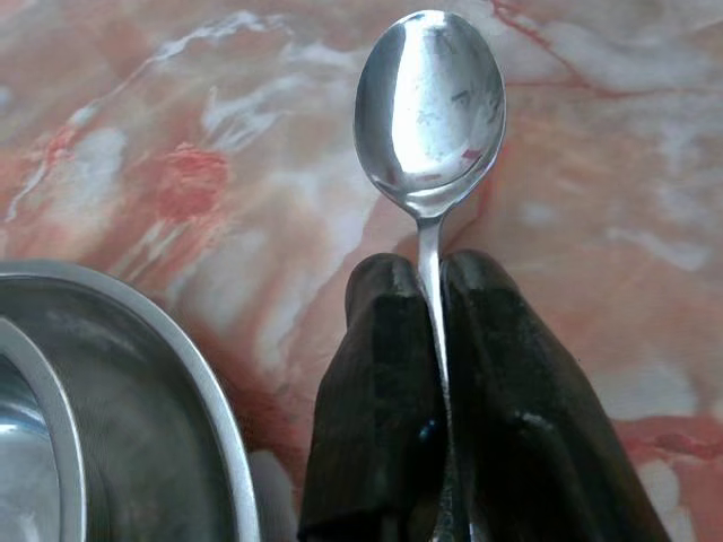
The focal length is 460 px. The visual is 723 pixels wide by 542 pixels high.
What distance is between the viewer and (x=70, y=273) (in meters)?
0.147

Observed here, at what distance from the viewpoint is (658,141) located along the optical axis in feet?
0.570

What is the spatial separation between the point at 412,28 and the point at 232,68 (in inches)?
5.73

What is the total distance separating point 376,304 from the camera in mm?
73

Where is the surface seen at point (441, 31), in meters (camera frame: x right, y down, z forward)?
(0.021, -0.061, 0.115)

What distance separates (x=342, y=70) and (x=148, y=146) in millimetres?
100

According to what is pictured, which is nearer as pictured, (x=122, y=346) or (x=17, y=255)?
(x=122, y=346)

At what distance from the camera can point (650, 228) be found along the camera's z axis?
0.156 metres

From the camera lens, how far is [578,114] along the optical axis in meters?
0.186

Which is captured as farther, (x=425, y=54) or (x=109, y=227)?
(x=109, y=227)

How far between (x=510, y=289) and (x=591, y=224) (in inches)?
4.12

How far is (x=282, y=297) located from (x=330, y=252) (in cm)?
2.4

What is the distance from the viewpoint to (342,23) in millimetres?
234

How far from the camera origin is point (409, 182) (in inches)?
4.74

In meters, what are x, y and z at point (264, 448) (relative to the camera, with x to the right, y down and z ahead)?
(-0.028, 0.054, 0.136)

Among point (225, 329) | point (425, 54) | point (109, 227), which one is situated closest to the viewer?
point (425, 54)

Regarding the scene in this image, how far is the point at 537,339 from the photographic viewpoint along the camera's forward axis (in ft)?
0.209
